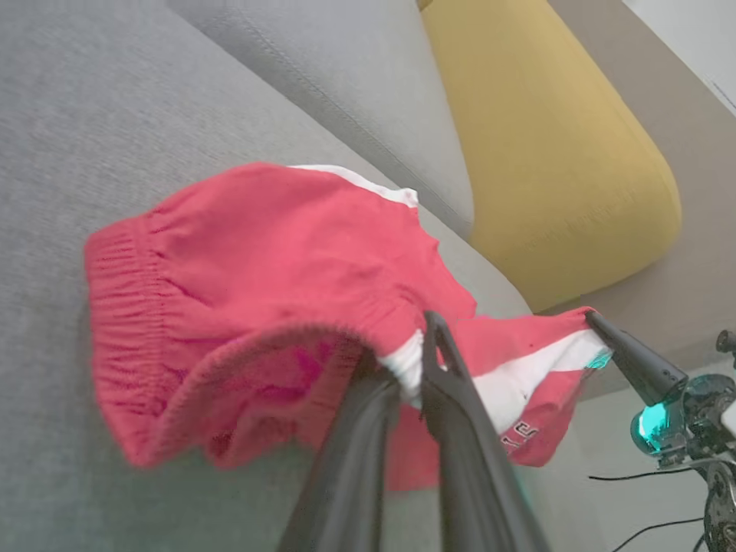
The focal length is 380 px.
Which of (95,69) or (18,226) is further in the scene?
(95,69)

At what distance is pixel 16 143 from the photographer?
15.8 centimetres

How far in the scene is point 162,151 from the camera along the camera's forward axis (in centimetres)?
21.2

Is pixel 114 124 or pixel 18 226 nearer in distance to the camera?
pixel 18 226

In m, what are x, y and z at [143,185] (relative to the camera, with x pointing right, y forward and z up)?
(-0.107, 0.193, 0.043)

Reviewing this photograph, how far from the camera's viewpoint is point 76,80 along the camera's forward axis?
195 mm

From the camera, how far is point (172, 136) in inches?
8.82

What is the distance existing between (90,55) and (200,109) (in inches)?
2.37

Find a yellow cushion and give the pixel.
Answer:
(555, 153)

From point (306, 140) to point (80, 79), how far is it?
17.6cm

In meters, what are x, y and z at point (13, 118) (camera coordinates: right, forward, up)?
(-0.143, 0.162, 0.064)

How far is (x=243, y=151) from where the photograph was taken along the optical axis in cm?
26.6

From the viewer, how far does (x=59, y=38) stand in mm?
201

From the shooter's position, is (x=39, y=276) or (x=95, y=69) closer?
(x=39, y=276)

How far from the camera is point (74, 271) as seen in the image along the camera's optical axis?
15.3cm

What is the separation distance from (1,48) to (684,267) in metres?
0.897

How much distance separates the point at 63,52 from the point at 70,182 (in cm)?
8.4

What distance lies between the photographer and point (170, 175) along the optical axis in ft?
0.680
